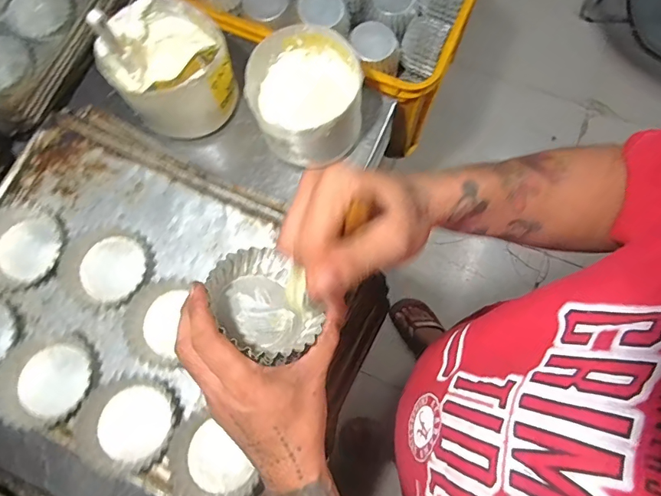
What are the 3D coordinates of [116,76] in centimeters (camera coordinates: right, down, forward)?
(-32.2, -25.9, 68.2)

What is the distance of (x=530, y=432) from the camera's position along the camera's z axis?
0.980 ft

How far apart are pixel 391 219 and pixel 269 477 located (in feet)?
0.726

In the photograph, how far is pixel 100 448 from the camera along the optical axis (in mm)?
495

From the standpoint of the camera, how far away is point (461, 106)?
5.538ft

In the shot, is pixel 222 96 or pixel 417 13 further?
pixel 417 13

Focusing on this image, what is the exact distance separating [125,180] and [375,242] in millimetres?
446

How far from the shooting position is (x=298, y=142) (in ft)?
2.147

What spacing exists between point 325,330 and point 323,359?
2.4 centimetres

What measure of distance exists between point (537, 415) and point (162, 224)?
1.545ft

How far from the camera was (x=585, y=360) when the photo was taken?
0.295m

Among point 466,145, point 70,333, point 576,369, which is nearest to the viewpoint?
point 576,369

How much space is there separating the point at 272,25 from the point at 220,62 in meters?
0.218

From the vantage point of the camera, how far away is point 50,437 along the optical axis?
1.633 feet

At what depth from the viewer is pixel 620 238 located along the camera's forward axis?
14.11 inches

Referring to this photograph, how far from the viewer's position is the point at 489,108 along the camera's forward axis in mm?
1652

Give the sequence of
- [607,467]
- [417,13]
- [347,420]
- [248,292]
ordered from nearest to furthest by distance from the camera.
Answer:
[607,467]
[248,292]
[417,13]
[347,420]

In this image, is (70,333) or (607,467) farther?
(70,333)

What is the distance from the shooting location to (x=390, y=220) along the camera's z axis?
0.865 ft

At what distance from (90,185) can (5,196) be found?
10.1 cm

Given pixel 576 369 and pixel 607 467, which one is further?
pixel 576 369

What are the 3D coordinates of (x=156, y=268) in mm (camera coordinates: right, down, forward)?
(-213, 25, 558)

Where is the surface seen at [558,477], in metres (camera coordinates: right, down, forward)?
(0.143, 0.144, 0.272)
